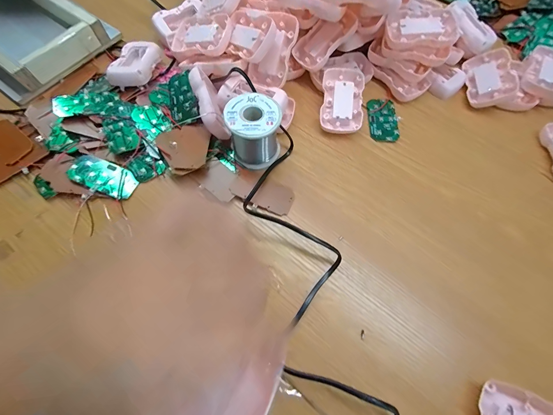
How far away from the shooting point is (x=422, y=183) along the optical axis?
0.34 m

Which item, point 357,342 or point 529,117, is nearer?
point 357,342

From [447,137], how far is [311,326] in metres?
0.30

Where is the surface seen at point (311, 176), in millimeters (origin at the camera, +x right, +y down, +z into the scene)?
(43, -39, 340)

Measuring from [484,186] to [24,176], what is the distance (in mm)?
549

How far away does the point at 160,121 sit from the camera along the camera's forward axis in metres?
0.35

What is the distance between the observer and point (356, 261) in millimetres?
296

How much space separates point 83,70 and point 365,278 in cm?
49.4

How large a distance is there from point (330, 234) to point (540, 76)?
37.2 centimetres

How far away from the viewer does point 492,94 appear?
14.59 inches

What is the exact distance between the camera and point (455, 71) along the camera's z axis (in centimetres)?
39.5

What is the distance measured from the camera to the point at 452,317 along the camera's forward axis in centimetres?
27.0

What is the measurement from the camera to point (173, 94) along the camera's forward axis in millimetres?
358

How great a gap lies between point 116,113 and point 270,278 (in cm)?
28.0

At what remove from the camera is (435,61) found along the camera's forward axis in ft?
1.21

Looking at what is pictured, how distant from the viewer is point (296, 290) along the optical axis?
0.918ft

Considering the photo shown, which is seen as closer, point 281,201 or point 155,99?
point 281,201

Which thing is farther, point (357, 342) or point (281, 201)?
point (281, 201)

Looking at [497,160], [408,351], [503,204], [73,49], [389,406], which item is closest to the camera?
[389,406]

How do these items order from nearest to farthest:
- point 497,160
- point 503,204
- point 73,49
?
point 503,204 < point 497,160 < point 73,49

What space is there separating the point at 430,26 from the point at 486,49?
0.11 metres

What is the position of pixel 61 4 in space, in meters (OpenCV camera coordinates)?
(-0.308, -0.291, 0.391)

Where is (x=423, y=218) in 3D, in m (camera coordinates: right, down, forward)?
(0.170, 0.013, 0.317)
